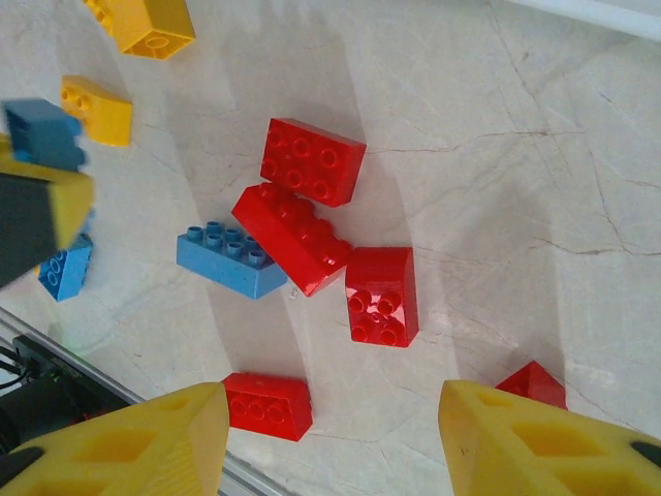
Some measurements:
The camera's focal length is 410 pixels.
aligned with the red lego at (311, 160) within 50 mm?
Yes

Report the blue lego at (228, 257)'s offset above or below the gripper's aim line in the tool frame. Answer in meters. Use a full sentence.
The up/down offset of the blue lego at (228, 257) from the tool axis, in the end effector's frame, is 0.034 m down.

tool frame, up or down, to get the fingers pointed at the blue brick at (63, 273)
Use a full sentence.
To aim directly at the blue brick at (63, 273), the end effector must shift, in its own frame, down.

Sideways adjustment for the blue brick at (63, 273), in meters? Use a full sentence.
Measured sideways from the fingers, the position of the blue brick at (63, 273) is 0.224 m to the left.

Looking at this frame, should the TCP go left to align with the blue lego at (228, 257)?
Yes

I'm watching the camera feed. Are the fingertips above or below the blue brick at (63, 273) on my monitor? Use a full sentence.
The fingertips appear below the blue brick at (63, 273) in the picture.

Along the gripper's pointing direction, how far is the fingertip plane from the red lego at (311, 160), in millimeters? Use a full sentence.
Along the tool axis, the red lego at (311, 160) sits beyond the tool tip by 131 mm.

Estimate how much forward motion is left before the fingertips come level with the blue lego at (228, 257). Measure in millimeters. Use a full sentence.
The forward distance from the fingertips along the approach axis to the blue lego at (228, 257) is 137 mm.

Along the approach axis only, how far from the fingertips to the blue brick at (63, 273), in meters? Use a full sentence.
To be level with the blue brick at (63, 273), the gripper must still advance 0.227 m.

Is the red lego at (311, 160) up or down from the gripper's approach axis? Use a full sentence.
In the gripper frame, the vertical direction toward the red lego at (311, 160) is up.

